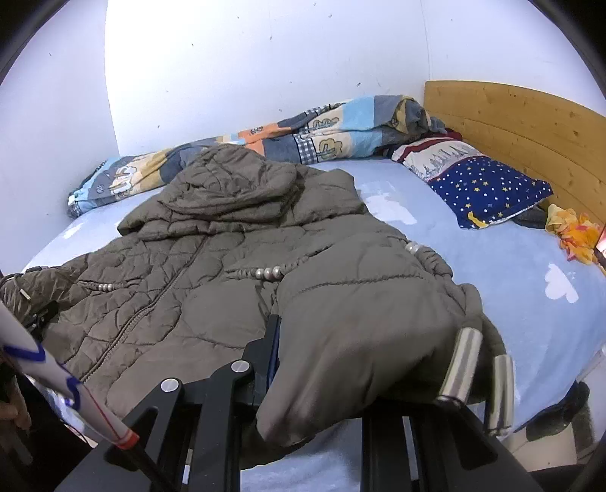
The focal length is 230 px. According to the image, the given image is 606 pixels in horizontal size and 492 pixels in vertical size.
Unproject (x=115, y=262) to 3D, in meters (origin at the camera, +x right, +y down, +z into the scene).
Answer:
(-0.320, 0.003, 0.314)

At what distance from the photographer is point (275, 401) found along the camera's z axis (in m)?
0.061

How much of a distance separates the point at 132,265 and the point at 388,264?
1.213 ft

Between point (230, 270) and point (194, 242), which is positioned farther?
point (194, 242)

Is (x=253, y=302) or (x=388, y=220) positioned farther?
(x=388, y=220)

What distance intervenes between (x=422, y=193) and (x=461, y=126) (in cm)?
61.8

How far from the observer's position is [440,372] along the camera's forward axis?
0.060 meters

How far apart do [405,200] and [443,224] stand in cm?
11.7

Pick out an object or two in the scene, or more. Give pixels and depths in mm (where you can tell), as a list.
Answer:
- white rod (64, 386)
- star-print pillow (488, 185): 391 mm
- rolled patchwork quilt (303, 140): 728 mm
- jacket (212, 280): 265 mm
- yellow-orange cloth (575, 234)
- wooden headboard (530, 125)

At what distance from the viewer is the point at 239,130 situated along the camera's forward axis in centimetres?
109.8

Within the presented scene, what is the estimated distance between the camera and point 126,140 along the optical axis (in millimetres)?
1037

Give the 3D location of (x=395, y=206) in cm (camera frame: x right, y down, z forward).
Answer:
(20.3, -11.5, 45.2)

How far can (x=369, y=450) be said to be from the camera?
1.74 inches

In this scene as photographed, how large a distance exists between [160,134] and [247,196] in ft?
3.964

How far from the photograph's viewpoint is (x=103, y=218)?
625 mm

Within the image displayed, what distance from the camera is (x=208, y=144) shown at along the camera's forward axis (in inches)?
30.24

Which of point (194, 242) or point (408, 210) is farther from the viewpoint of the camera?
point (408, 210)

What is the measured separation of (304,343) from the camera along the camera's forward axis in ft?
0.244
